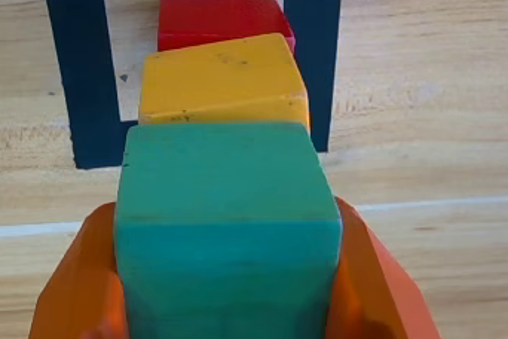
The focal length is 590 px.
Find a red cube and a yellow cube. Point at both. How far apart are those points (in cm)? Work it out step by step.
Red cube: pixel (193, 20), depth ≈ 18.0 cm
Yellow cube: pixel (236, 79), depth ≈ 14.5 cm
Gap in the image plane ≈ 2.7 cm
Depth gap = 18.0 - 14.5 = 3.5 cm
Distance = √(gap in the image plane² + depth gap²) = √(2.7² + 3.5²) = 4.4 cm
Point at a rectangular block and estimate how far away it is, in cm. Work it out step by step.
Location: (228, 234)
Edges: (116, 248), (339, 244)
Apparent size = √((339 - 116)² + (248 - 244)²) = 223 px
Actual size ≈ 4.0 cm
Distance from the camera = focal length · actual size / apparent size = 590 · 4.0 / 223 = 10.6 cm
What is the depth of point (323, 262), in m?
0.106
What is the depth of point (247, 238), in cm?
10.4
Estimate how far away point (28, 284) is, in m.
0.275
